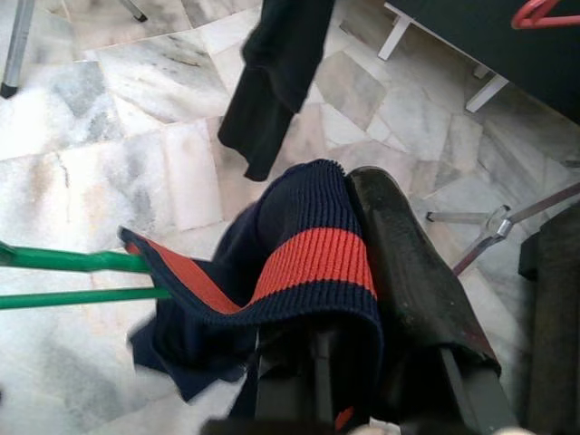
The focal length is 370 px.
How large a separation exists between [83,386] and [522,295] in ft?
3.787

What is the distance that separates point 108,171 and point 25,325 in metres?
0.365

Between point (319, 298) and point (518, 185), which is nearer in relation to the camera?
point (319, 298)

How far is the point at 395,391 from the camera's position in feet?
0.286

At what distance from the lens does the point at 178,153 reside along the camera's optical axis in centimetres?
95.1

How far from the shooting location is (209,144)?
992mm

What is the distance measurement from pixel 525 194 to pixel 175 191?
46.82 inches

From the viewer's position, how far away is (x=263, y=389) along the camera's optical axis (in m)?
0.078

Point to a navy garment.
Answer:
(299, 263)

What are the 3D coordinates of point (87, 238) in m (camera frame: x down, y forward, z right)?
(0.055, 0.794, -0.438)

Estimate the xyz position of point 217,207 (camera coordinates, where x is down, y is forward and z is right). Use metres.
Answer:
(-0.015, 0.915, -0.182)

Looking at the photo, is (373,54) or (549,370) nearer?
(549,370)

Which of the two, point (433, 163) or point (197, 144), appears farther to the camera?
point (433, 163)

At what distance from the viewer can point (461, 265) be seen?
786mm

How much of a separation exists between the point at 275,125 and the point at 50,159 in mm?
539

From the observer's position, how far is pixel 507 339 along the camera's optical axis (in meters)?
1.009

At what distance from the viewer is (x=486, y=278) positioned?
108.2cm

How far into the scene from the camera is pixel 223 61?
3.775ft
